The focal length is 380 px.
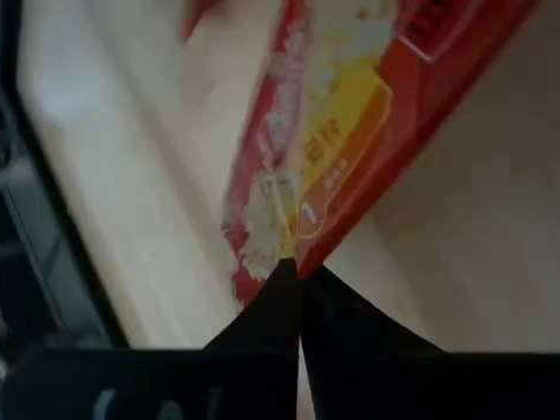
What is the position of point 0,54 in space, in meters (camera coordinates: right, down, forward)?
(-0.348, -0.194, 0.458)

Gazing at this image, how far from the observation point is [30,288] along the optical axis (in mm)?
3828

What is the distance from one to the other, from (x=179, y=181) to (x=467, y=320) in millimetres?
204

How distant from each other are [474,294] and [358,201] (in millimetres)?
88

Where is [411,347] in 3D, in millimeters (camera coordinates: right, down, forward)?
(21, 22, 60)

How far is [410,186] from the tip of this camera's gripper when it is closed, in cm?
7.1

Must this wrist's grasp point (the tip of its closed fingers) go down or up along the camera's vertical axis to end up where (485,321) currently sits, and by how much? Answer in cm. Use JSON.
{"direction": "down", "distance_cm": 2.3}

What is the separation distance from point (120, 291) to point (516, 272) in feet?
1.26

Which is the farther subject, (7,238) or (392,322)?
(7,238)

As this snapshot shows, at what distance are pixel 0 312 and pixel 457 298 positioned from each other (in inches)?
180.66

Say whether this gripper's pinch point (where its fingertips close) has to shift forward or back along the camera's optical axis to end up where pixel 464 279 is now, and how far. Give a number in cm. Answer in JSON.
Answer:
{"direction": "forward", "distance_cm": 4.0}

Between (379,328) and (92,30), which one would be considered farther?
(92,30)

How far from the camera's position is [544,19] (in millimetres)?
114

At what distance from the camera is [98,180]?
0.38 m

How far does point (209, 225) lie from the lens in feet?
0.86

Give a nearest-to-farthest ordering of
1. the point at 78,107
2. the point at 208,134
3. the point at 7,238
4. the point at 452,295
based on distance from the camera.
1. the point at 452,295
2. the point at 208,134
3. the point at 78,107
4. the point at 7,238

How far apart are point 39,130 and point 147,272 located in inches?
10.66

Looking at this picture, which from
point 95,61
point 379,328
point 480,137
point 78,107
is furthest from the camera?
point 78,107

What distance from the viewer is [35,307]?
378.5 centimetres

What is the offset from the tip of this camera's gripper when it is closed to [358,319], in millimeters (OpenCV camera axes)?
(7, 0, -40)

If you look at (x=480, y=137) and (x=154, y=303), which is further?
(x=154, y=303)

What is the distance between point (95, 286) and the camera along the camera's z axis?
1.495ft

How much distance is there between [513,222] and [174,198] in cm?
22.2

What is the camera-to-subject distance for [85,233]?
44.4 cm

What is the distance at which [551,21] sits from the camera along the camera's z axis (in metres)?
0.11

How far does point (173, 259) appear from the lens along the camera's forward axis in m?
0.31

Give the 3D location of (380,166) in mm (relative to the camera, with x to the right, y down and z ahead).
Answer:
(23, -10, 87)
